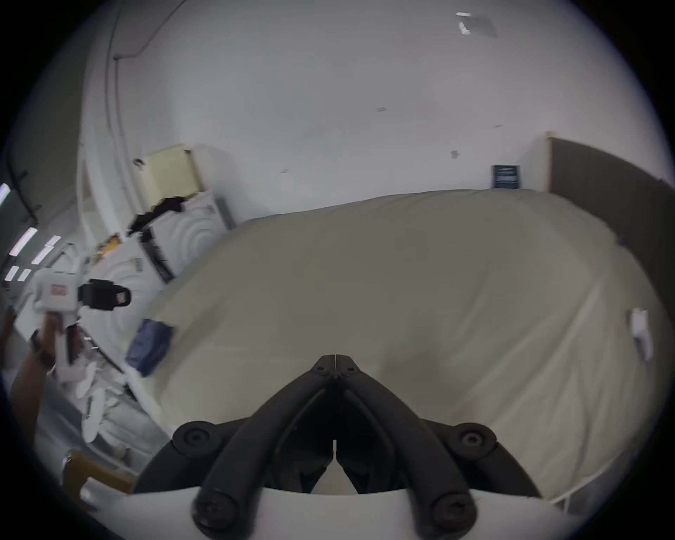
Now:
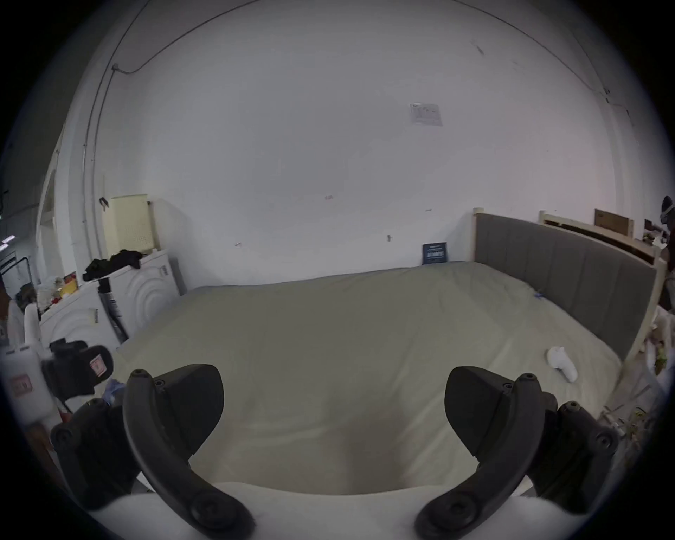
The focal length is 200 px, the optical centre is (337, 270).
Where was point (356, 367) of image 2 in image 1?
[418, 291]
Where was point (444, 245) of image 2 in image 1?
[517, 168]
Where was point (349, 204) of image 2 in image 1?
[405, 116]
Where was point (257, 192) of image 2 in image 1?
[299, 114]
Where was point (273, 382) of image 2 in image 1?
[313, 307]
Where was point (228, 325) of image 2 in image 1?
[272, 249]
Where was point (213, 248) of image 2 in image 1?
[259, 179]
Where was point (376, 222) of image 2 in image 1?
[438, 136]
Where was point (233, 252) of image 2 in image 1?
[280, 179]
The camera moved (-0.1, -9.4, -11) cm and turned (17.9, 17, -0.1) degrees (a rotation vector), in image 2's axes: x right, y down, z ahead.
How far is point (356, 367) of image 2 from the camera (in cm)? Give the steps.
Same point in image 1: (418, 291)
Lens distortion: too large to triangulate
Estimated depth ≈ 49.3 cm
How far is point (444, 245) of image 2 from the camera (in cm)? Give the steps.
Same point in image 1: (517, 168)
Lens distortion: too large to triangulate
Estimated depth ≈ 118.4 cm
